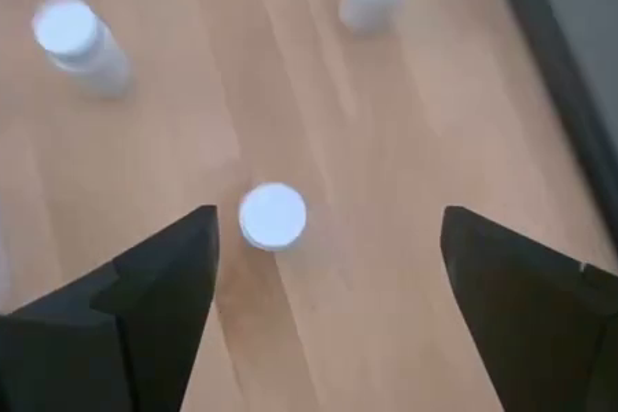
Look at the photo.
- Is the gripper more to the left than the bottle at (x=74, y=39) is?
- no
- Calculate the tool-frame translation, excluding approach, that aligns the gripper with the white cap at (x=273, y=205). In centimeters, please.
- left by 1.9 cm, down by 5.7 cm
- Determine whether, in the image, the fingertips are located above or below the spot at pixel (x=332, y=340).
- above
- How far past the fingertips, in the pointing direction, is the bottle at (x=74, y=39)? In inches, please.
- about 7.0 in
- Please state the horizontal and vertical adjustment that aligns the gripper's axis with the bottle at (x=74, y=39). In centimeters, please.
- left by 13.9 cm, up by 3.2 cm
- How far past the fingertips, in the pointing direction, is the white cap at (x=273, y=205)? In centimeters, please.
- about 13.3 cm
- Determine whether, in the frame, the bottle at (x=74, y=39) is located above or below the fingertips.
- above
